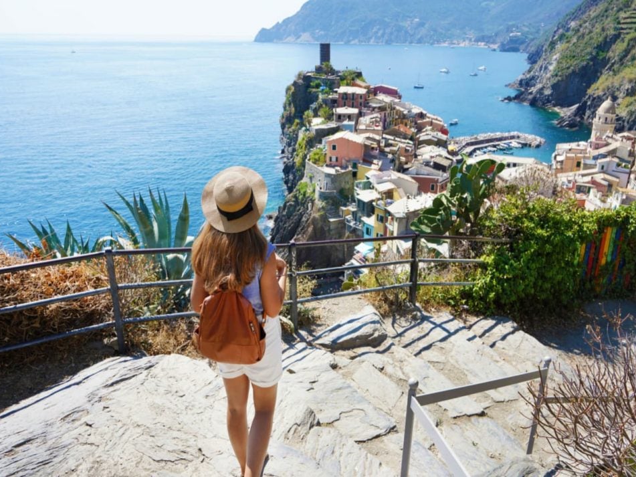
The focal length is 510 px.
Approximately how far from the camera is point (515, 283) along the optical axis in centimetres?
573

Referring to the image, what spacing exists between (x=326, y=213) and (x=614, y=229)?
37480mm

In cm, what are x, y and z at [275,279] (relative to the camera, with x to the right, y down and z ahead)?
(-19, 18, 226)

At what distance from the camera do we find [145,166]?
5714 cm

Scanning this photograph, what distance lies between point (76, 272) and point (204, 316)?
2645 millimetres

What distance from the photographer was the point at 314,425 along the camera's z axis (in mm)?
3139

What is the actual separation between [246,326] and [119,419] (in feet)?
4.23

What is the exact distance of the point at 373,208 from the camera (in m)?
38.5

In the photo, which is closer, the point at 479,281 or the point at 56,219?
the point at 479,281

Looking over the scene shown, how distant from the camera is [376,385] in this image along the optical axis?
4032 millimetres

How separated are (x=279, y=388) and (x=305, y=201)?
4172cm

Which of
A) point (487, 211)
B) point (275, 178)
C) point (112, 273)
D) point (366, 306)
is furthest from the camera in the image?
point (275, 178)

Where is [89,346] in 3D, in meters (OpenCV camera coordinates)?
(-1.84, 0.87, 4.11)

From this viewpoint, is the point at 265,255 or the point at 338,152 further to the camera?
the point at 338,152

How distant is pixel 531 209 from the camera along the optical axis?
5.90 m

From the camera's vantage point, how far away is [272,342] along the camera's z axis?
2.38m

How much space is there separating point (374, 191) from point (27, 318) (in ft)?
118

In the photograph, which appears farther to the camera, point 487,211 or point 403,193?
point 403,193

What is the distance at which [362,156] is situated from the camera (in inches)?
1860

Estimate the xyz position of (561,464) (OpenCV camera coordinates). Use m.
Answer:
(1.35, 1.26, 2.84)

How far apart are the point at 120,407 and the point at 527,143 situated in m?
82.1

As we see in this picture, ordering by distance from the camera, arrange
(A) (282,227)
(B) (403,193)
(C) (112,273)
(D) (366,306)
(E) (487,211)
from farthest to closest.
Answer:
(A) (282,227), (B) (403,193), (E) (487,211), (D) (366,306), (C) (112,273)

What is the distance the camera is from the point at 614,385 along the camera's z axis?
236 cm
